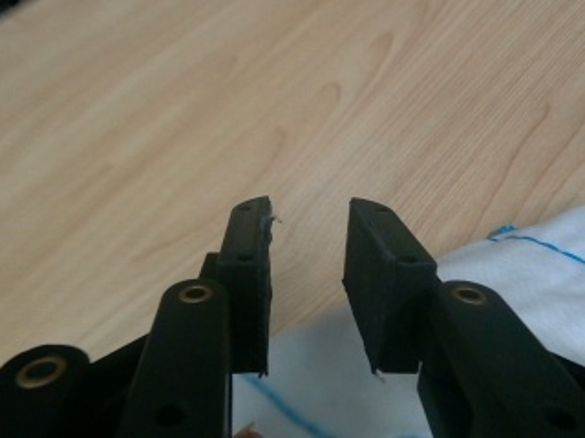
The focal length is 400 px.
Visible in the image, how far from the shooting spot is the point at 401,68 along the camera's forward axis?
0.726ft

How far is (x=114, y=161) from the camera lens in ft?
0.69

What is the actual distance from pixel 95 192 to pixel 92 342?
79mm

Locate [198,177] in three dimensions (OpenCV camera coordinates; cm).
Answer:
(-4.8, -2.1, 20.0)

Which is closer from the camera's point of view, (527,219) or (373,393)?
(373,393)

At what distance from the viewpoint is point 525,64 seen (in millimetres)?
213

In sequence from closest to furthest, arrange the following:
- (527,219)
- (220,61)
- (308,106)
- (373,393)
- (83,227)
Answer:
(373,393), (527,219), (83,227), (308,106), (220,61)

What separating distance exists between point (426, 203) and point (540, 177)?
0.169 feet

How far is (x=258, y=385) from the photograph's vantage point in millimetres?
150

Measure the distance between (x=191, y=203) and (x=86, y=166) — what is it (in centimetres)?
6.9

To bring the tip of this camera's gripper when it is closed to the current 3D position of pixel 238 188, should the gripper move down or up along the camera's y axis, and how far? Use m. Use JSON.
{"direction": "up", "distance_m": 0.022}

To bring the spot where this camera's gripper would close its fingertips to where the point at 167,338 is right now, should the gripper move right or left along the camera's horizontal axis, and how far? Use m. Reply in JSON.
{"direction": "left", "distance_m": 0.024}

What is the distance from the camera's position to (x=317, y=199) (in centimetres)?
18.7

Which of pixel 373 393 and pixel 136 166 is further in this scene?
pixel 136 166

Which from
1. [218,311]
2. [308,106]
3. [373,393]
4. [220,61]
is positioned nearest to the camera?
[218,311]

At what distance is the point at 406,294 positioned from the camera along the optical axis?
75 mm

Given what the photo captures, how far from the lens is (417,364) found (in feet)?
0.26

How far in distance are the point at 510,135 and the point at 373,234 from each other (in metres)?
0.14

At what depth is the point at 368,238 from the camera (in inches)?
3.45

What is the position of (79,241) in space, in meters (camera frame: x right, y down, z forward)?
(-0.105, 0.011, 0.189)

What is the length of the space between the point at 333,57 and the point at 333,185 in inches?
3.47

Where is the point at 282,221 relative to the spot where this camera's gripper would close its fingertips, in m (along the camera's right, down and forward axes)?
(-0.009, -0.006, 0.069)

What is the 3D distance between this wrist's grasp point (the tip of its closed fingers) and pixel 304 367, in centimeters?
6.2

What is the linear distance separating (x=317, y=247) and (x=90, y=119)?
0.16 meters

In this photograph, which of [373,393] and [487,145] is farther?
[487,145]

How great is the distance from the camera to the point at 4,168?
0.22 meters

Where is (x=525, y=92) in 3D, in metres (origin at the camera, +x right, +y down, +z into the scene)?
(0.117, -0.064, 0.204)
